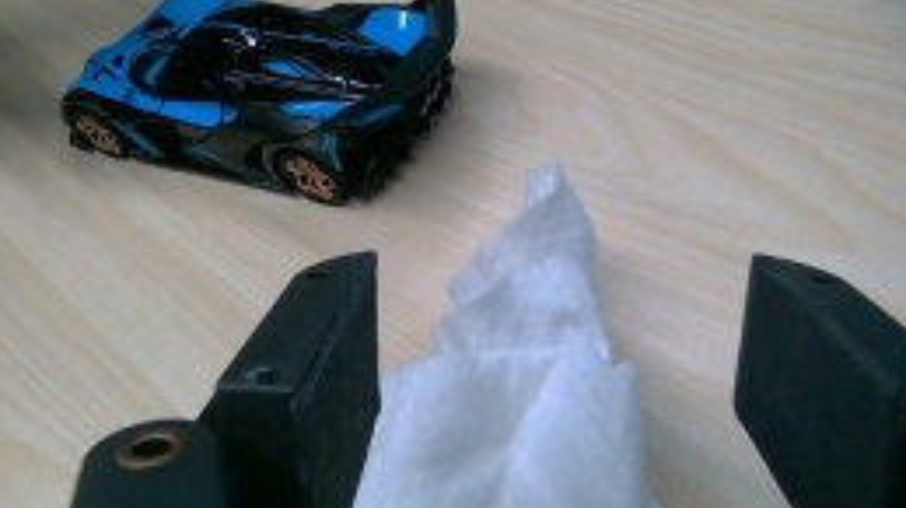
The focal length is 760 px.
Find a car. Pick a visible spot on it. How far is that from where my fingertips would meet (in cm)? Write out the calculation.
Where the fingertips would meet: at (545, 296), depth ≈ 11.2 cm
Car: at (257, 92), depth ≈ 22.5 cm
Forward = object depth - fingertip depth = 22.5 - 11.2 = 11.3 cm
Right of the fingertips ≈ -7.6 cm
Down from the fingertips ≈ -5.4 cm
Total distance = √(forward² + right² + down²) = √(11.3² + (-7.6)² + (-5.4)²) = 14.6 cm
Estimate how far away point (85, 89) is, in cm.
24.9
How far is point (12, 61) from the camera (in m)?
0.321
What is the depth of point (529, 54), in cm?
25.8
